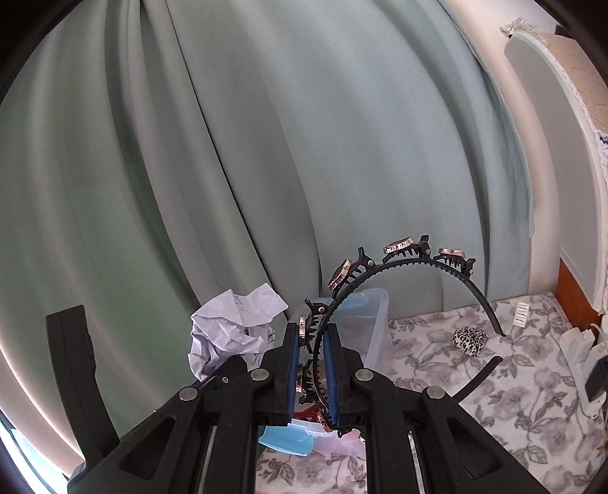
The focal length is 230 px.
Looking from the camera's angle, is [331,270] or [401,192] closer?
[401,192]

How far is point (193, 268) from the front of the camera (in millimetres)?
366

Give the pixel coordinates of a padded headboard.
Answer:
(562,95)

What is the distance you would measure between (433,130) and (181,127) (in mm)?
455

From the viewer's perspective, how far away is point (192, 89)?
0.34m

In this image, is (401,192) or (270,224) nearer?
(401,192)

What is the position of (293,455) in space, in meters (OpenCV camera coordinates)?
(-0.026, 0.351, 0.330)

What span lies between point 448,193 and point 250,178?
37.1 cm

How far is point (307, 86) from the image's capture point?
31.2 cm

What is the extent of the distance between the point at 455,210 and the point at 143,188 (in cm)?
55.7

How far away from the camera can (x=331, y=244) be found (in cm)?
45.3

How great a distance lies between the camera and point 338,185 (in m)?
0.39

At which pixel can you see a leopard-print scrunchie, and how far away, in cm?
(470, 340), 37.5 cm

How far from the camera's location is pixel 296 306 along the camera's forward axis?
1.752 feet

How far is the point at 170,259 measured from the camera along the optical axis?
1.211 ft

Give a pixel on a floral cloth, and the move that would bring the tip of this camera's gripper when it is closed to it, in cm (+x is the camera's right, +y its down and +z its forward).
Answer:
(478, 394), offset (29.3, 18.3, 14.6)

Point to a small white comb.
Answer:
[521,314]

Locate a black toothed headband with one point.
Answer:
(404, 262)

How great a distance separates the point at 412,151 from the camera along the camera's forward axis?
12.93 inches

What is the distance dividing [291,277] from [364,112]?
36.6 centimetres

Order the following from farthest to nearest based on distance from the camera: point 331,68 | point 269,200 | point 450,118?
point 269,200, point 331,68, point 450,118

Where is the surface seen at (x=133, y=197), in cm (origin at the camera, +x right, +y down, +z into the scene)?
(-31.0, -12.5, 31.6)
